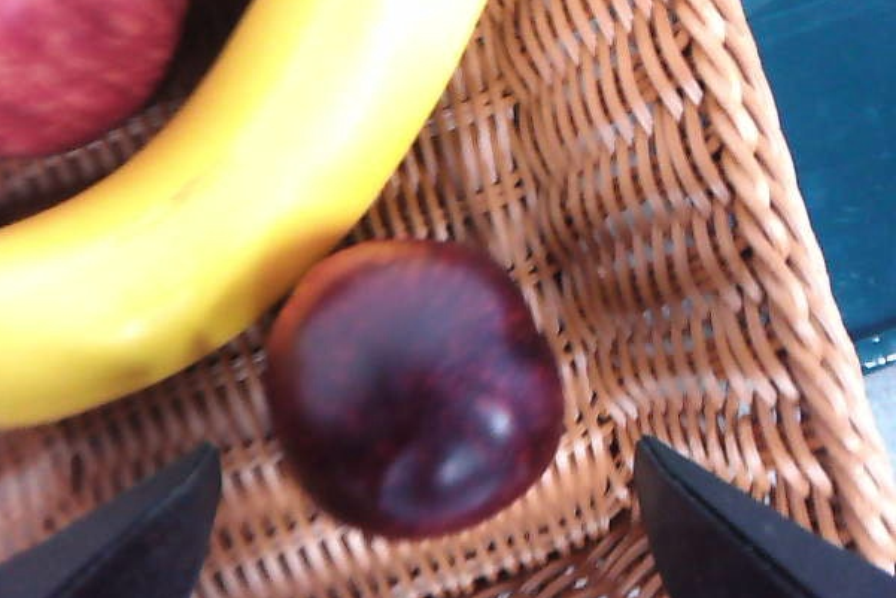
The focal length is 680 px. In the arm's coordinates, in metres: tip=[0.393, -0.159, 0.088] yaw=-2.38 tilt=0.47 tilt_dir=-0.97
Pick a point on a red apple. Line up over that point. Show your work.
Red apple: pixel (54, 35)
Where the gripper would land: (435, 459)
Offset right in the picture ≈ -0.065 m
Offset up in the picture ≈ 0.073 m
Picture right, in the arm's axes = (cos(yaw), sin(yaw)) = (cos(-2.38), sin(-2.38)) = (-0.724, -0.690)
Picture up, in the arm's axes = (-sin(yaw), cos(yaw)) = (0.690, -0.724)
Move = offset right * picture right + offset up * picture up = -0.065 * (-0.724, -0.690) + 0.073 * (0.690, -0.724) = (0.097, -0.008) m
Goal = tip + move = (0.393, -0.159) + (0.097, -0.008) = (0.490, -0.167) m
Length of the move = sqrt(0.097^2 + (-0.008)^2) = 0.097 m
Lined up before the move (within 0.02 m)? 0.097 >= 0.02, so no
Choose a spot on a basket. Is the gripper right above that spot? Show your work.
Basket: pixel (659, 234)
Where the gripper would land: (435, 459)
Offset right in the picture ≈ 0.051 m
Offset up in the picture ≈ 0.044 m
Picture right, in the arm's axes = (cos(yaw), sin(yaw)) = (cos(-2.38), sin(-2.38)) = (-0.724, -0.690)
Picture up, in the arm's axes = (-sin(yaw), cos(yaw)) = (0.690, -0.724)
Move = offset right * picture right + offset up * picture up = 0.051 * (-0.724, -0.690) + 0.044 * (0.690, -0.724) = (-0.007, -0.067) m
Goal = tip + move = (0.393, -0.159) + (-0.007, -0.067) = (0.386, -0.226) m
Length of the move = sqrt((-0.007)^2 + (-0.067)^2) = 0.067 m
Lined up (within 0.02 m)? 0.067 >= 0.02, so no
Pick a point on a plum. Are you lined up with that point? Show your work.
Plum: pixel (416, 384)
Where the gripper would land: (435, 459)
Offset right in the picture ≈ -0.004 m
Offset up in the picture ≈ 0.013 m
Picture right, in the arm's axes = (cos(yaw), sin(yaw)) = (cos(-2.38), sin(-2.38)) = (-0.724, -0.690)
Picture up, in the arm's axes = (-sin(yaw), cos(yaw)) = (0.690, -0.724)
Move = offset right * picture right + offset up * picture up = -0.004 * (-0.724, -0.690) + 0.013 * (0.690, -0.724) = (0.012, -0.007) m
Goal = tip + move = (0.393, -0.159) + (0.012, -0.007) = (0.405, -0.166) m
Length of the move = sqrt(0.012^2 + (-0.007)^2) = 0.014 m
Lined up (within 0.02 m)? 0.014 < 0.02, so yes
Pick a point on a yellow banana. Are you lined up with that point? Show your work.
Yellow banana: pixel (194, 221)
Where the gripper would land: (435, 459)
Offset right in the picture ≈ -0.046 m
Offset up in the picture ≈ 0.045 m
Picture right, in the arm's axes = (cos(yaw), sin(yaw)) = (cos(-2.38), sin(-2.38)) = (-0.724, -0.690)
Picture up, in the arm's axes = (-sin(yaw), cos(yaw)) = (0.690, -0.724)
Move = offset right * picture right + offset up * picture up = -0.046 * (-0.724, -0.690) + 0.045 * (0.690, -0.724) = (0.064, -0.001) m
Goal = tip + move = (0.393, -0.159) + (0.064, -0.001) = (0.457, -0.160) m
Length of the move = sqrt(0.064^2 + (-0.001)^2) = 0.064 m
Lined up (within 0.02 m)? 0.064 >= 0.02, so no
